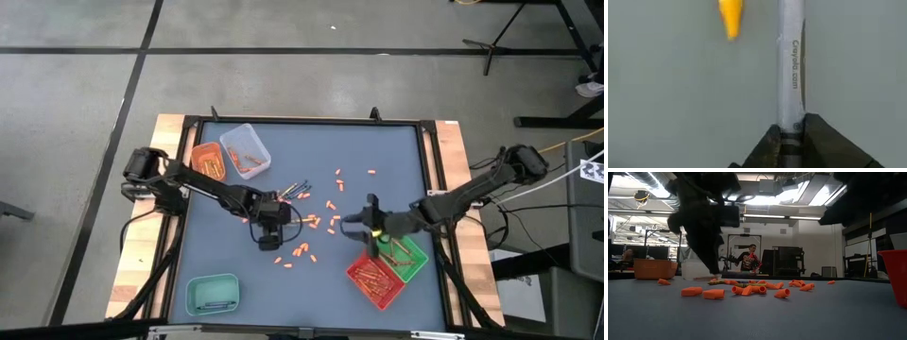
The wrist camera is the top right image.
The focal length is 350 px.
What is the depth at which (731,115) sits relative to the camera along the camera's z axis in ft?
0.44

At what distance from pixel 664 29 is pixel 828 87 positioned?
6.7cm

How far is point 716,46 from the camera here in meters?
0.13

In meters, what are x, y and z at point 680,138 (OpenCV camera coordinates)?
(-0.029, 0.021, 0.132)

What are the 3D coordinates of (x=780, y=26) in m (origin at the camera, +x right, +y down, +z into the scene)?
(0.007, -0.017, 0.103)

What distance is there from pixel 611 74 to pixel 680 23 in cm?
3.3

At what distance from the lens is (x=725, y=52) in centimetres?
13.3

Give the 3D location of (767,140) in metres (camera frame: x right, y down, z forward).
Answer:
(0.002, 0.014, 0.088)

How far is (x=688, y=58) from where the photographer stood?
5.21 inches

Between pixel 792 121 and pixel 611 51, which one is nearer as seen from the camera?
pixel 792 121

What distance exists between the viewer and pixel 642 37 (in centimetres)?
13.2

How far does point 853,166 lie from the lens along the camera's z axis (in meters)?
0.07

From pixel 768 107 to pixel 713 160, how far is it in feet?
0.10

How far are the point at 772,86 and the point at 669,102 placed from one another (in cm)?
3.9

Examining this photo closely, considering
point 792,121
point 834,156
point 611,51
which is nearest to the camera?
point 834,156

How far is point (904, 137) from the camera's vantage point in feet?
0.45

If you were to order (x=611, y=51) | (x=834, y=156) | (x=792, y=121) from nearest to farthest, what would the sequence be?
(x=834, y=156), (x=792, y=121), (x=611, y=51)

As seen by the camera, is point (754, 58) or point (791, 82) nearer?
point (791, 82)

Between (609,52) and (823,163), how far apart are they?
0.310 feet

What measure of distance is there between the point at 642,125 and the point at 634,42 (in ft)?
0.10

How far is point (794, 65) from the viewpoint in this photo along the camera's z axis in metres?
0.10

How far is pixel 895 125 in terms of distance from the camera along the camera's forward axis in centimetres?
13.6

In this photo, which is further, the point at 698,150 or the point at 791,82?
the point at 698,150
